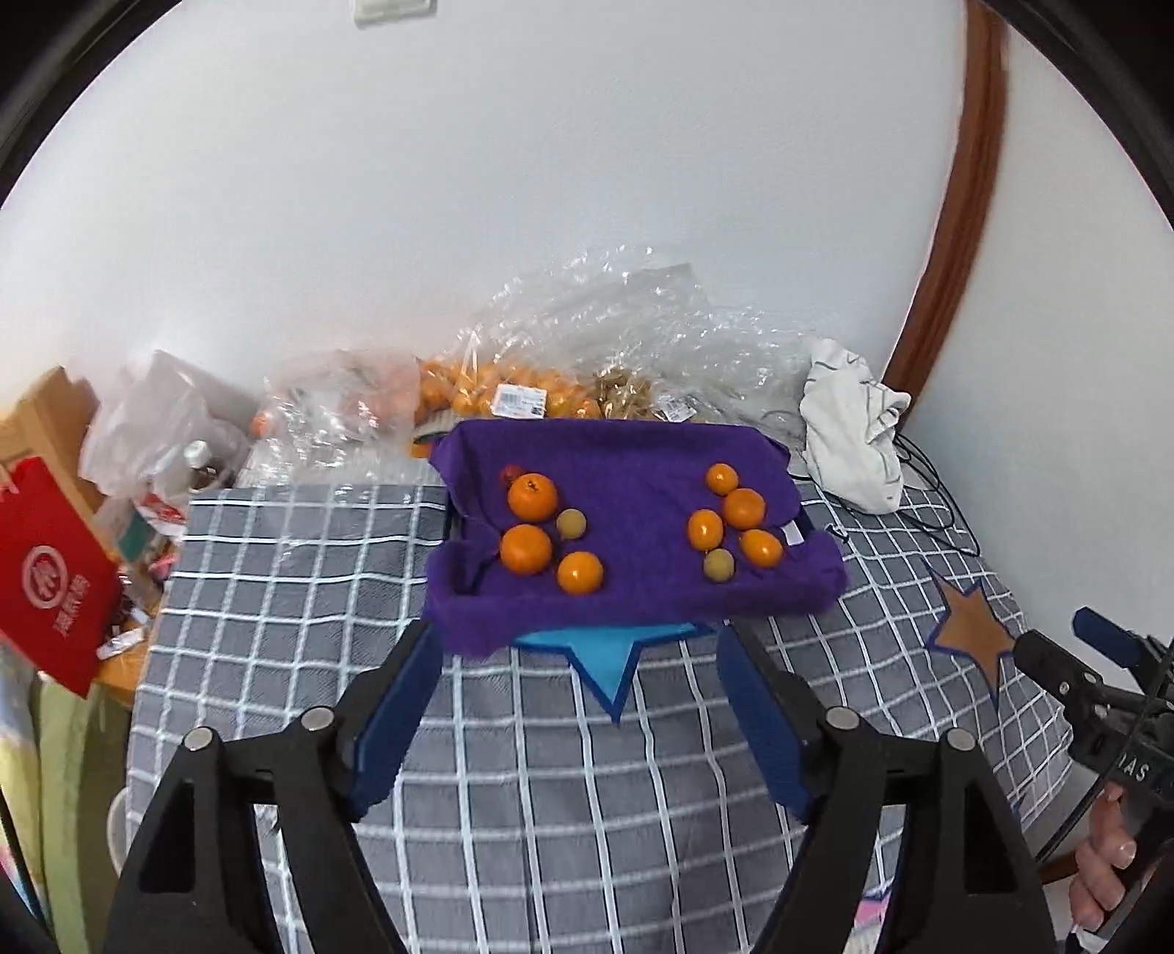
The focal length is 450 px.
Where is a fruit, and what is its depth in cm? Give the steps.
Pixel: (533, 497)
Edges: (507, 497), (558, 497)
Size in the image = 558 − 507 = 51 px
True size ≈ 4.3 cm
Distance = focal length × true size / size in the image = 450 × 4.3 / 51 = 37.9 cm
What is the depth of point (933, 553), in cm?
42.1
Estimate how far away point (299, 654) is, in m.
0.278
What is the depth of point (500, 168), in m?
0.383
